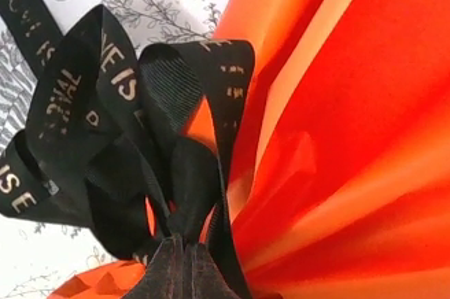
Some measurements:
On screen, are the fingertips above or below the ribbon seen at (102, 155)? Below
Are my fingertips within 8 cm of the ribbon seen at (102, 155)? Yes
